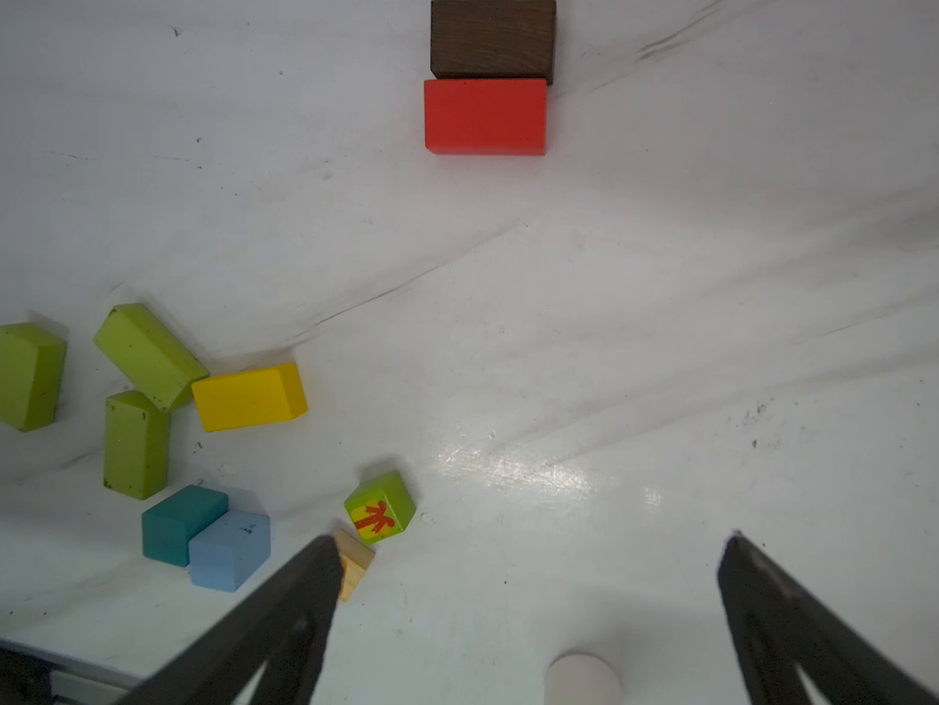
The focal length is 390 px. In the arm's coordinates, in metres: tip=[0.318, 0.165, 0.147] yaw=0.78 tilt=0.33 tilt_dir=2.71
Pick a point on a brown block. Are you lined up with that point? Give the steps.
Brown block: pixel (492, 37)
Spot straight below the gripper: (551, 389)
Offset right in the picture ~ -0.028 m
Offset up in the picture ~ 0.164 m
Picture right, in the arm's axes = (cos(yaw), sin(yaw)) = (cos(0.78), sin(0.78)) = (0.711, 0.703)
Picture up, in the arm's axes = (-sin(yaw), cos(yaw)) = (-0.703, 0.711)
Move = offset right * picture right + offset up * picture up = -0.028 * (0.711, 0.703) + 0.164 * (-0.703, 0.711) = (-0.135, 0.097) m
Target = tip + move = (0.318, 0.165) + (-0.135, 0.097) = (0.183, 0.262) m
Length of the move = sqrt((-0.135)**2 + 0.097**2) = 0.166 m
Lined up (within 0.02 m)? 0.166 >= 0.02, so no
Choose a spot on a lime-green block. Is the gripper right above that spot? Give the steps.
Lime-green block: pixel (136, 446)
Spot straight below the gripper: (551, 389)
Offset right in the picture ~ -0.262 m
Offset up in the picture ~ -0.040 m
Picture right, in the arm's axes = (cos(yaw), sin(yaw)) = (cos(0.78), sin(0.78)) = (0.711, 0.703)
Picture up, in the arm's axes = (-sin(yaw), cos(yaw)) = (-0.703, 0.711)
Move = offset right * picture right + offset up * picture up = -0.262 * (0.711, 0.703) + (-0.040) * (-0.703, 0.711) = (-0.158, -0.213) m
Target = tip + move = (0.318, 0.165) + (-0.158, -0.213) = (0.160, -0.048) m
Length of the move = sqrt((-0.158)**2 + (-0.213)**2) = 0.265 m
Lined up (within 0.02 m)? 0.265 >= 0.02, so no
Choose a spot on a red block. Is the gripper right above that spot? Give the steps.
Red block: pixel (484, 116)
Spot straight below the gripper: (551, 389)
Offset right in the picture ~ -0.032 m
Offset up in the picture ~ 0.133 m
Picture right, in the arm's axes = (cos(yaw), sin(yaw)) = (cos(0.78), sin(0.78)) = (0.711, 0.703)
Picture up, in the arm's axes = (-sin(yaw), cos(yaw)) = (-0.703, 0.711)
Move = offset right * picture right + offset up * picture up = -0.032 * (0.711, 0.703) + 0.133 * (-0.703, 0.711) = (-0.116, 0.072) m
Target = tip + move = (0.318, 0.165) + (-0.116, 0.072) = (0.202, 0.237) m
Length of the move = sqrt((-0.116)**2 + 0.072**2) = 0.137 m
Lined up (within 0.02 m)? 0.137 >= 0.02, so no
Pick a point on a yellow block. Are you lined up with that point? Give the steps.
Yellow block: pixel (253, 398)
Spot straight below the gripper: (551, 389)
Offset right in the picture ~ -0.175 m
Offset up in the picture ~ -0.007 m
Picture right, in the arm's axes = (cos(yaw), sin(yaw)) = (cos(0.78), sin(0.78)) = (0.711, 0.703)
Picture up, in the arm's axes = (-sin(yaw), cos(yaw)) = (-0.703, 0.711)
Move = offset right * picture right + offset up * picture up = -0.175 * (0.711, 0.703) + (-0.007) * (-0.703, 0.711) = (-0.120, -0.128) m
Target = tip + move = (0.318, 0.165) + (-0.120, -0.128) = (0.198, 0.037) m
Length of the move = sqrt((-0.120)**2 + (-0.128)**2) = 0.175 m
Lined up (within 0.02 m)? 0.175 >= 0.02, so no
